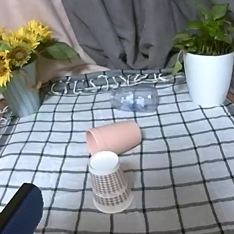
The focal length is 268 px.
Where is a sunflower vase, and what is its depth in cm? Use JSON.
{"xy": [17, 74], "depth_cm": 67.5}
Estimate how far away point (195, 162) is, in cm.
52.7
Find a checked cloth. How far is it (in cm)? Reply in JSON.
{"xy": [183, 204], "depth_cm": 43.8}
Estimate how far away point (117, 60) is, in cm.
84.6
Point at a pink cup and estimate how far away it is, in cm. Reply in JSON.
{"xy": [114, 136], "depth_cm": 54.3}
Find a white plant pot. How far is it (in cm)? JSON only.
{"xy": [209, 74], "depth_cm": 65.9}
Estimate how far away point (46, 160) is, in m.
0.570
